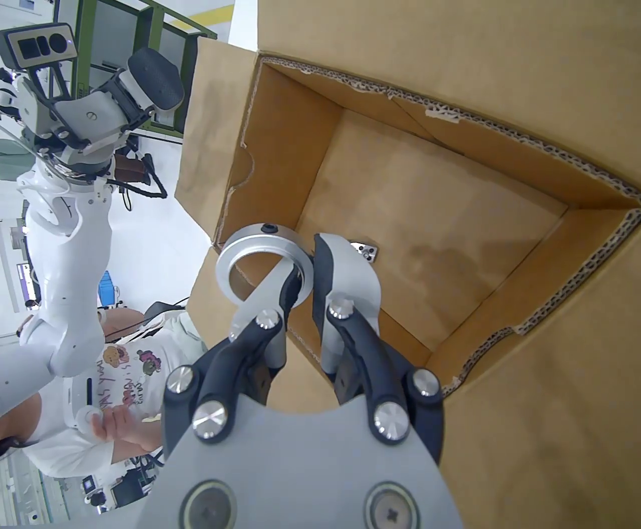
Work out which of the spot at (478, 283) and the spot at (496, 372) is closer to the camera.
The spot at (496, 372) is nearer the lens.
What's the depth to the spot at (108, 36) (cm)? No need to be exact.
That's 120 centimetres.
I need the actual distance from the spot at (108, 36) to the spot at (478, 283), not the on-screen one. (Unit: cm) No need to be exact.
About 206 centimetres apart.
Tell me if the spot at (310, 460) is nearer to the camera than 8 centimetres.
Yes.
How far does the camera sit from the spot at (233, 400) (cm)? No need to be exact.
Looks like 6 centimetres.
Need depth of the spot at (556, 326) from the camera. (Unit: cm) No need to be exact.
Depth: 11 centimetres.
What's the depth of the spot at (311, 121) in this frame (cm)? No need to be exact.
32 centimetres.
